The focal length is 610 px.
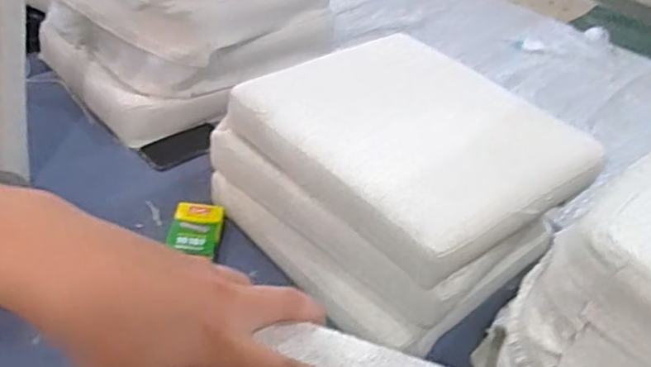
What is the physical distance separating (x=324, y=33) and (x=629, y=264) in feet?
3.640

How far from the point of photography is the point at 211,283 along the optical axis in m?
0.347

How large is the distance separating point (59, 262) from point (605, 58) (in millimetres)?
2302

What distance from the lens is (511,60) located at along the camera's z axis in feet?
7.040

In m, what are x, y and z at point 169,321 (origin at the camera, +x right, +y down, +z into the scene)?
(-0.078, 0.069, 0.307)

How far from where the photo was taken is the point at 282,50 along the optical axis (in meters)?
1.431

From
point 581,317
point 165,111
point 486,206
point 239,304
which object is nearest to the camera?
point 239,304

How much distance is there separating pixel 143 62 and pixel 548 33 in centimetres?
165.3

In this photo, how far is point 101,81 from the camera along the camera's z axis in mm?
1295

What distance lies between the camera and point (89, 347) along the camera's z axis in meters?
0.298

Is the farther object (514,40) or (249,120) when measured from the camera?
(514,40)

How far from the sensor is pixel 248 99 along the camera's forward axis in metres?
0.924

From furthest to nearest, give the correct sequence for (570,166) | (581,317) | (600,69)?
1. (600,69)
2. (570,166)
3. (581,317)

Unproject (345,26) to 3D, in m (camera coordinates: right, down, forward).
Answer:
(0.074, -0.578, 2.254)

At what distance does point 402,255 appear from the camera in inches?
30.83

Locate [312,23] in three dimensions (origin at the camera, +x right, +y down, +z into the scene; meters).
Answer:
(-0.031, -0.381, 1.463)

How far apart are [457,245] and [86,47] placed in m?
0.980

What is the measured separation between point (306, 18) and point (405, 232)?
0.810 meters

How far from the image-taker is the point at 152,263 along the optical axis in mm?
322

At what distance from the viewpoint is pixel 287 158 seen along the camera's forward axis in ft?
2.979

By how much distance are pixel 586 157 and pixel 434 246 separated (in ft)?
1.172

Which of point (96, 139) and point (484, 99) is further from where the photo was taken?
point (96, 139)

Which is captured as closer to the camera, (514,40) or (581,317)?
(581,317)
